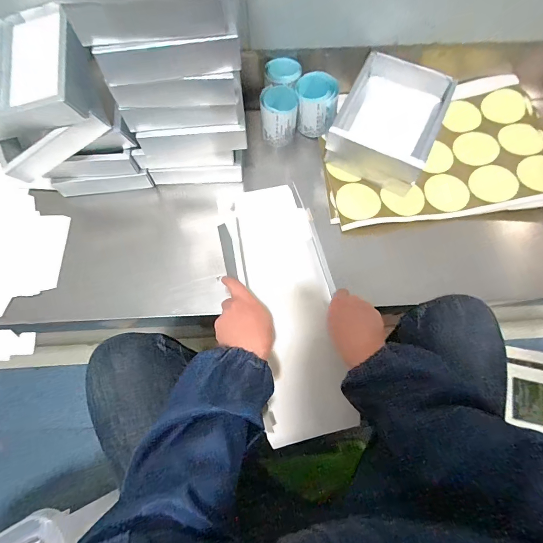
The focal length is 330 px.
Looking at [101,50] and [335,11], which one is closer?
[101,50]

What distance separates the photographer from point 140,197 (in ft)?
2.44

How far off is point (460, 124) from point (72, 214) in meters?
0.81

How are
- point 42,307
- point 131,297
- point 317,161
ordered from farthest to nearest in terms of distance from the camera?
point 131,297, point 317,161, point 42,307

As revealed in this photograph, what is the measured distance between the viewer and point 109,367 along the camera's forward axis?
433 mm

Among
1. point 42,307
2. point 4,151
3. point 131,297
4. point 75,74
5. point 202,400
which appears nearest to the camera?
point 202,400

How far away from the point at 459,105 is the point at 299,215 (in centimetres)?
44.5

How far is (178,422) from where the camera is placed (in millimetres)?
340

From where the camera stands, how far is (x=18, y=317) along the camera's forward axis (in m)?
0.52

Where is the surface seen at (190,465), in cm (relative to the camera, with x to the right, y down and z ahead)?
(-7.7, 18.4, 31.3)

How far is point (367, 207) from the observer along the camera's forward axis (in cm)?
58.4

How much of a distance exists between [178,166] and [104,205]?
231mm

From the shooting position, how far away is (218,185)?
2.048 ft

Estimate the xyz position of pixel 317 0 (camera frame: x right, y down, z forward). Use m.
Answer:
(0.093, -0.554, 0.673)

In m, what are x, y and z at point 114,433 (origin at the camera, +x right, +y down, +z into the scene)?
(-0.203, 0.209, 0.424)

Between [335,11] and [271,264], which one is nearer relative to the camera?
[271,264]

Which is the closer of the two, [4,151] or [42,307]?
[4,151]

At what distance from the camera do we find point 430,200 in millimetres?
600

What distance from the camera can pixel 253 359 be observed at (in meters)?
0.38

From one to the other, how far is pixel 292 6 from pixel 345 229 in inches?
19.40

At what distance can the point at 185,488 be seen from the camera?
0.30 meters

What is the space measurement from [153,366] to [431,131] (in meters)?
0.59

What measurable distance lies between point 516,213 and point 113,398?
0.73 metres
